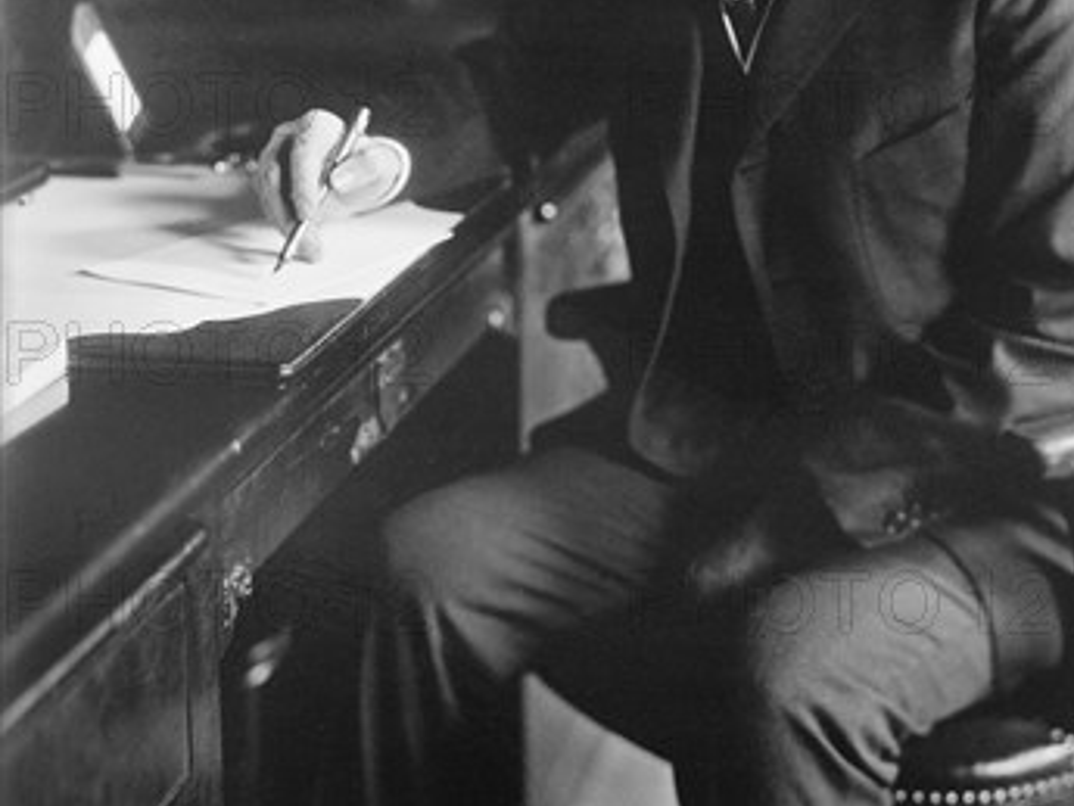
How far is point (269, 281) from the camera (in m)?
1.240
